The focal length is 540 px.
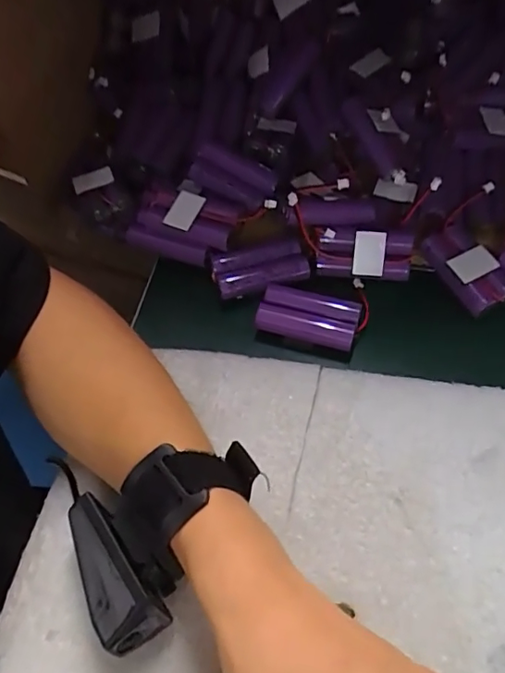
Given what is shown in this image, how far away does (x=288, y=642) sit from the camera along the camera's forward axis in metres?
0.193

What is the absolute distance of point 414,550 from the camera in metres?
0.271

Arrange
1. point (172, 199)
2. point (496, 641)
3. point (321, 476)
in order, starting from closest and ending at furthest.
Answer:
point (496, 641)
point (321, 476)
point (172, 199)

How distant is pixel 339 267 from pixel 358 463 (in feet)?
0.482

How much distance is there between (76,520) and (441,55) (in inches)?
17.08

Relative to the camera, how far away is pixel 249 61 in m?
0.460

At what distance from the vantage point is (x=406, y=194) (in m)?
0.408

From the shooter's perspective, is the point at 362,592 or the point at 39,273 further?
the point at 39,273

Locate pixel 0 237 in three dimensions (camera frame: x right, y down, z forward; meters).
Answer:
(-0.144, -0.057, 0.305)

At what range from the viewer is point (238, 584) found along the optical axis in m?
0.206

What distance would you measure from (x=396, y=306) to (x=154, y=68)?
0.284m

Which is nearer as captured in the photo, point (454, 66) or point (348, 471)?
point (348, 471)

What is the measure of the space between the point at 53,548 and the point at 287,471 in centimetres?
13.2

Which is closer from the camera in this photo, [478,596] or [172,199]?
[478,596]

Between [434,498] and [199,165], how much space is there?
0.293 meters

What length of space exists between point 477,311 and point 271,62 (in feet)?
0.904

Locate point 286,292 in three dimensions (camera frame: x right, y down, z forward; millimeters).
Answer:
(23, -30, 367)

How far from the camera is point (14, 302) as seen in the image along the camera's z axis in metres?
0.314

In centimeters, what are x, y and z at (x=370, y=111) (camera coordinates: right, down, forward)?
(8.6, -16.3, 38.9)

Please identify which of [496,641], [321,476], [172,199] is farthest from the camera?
[172,199]

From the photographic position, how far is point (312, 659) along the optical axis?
0.622 feet

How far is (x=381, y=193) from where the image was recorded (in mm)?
407

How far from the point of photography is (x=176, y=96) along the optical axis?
449 mm
